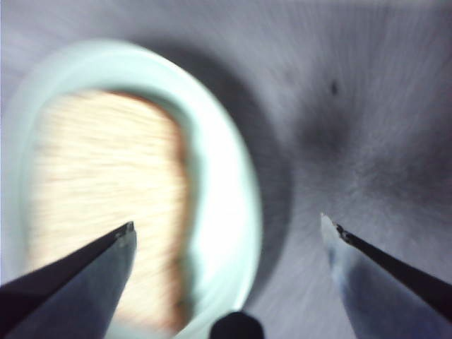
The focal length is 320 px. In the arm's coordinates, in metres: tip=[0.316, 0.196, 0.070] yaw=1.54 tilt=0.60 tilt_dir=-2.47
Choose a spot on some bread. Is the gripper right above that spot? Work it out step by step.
Bread: pixel (106, 183)
Spot straight below the gripper: (270, 220)
Gap right in the image ≈ -0.106 m
Gap up in the image ≈ 0.021 m
Image right, in the arm's axes = (cos(yaw), sin(yaw)) = (cos(1.54), sin(1.54)) = (0.031, 1.000)
Image up, in the arm's axes = (-sin(yaw), cos(yaw)) = (-1.000, 0.031)
Move = gap right · image right + gap up · image up = -0.106 · (0.031, 1.000) + 0.021 · (-1.000, 0.031) = (-0.024, -0.105) m
Goal = tip + move = (0.316, 0.196) + (-0.024, -0.105) = (0.292, 0.091) m
Length of the move = √((-0.024)² + (-0.105)²) = 0.108 m
Lined up (within 0.02 m)? 0.108 ≥ 0.02, so no
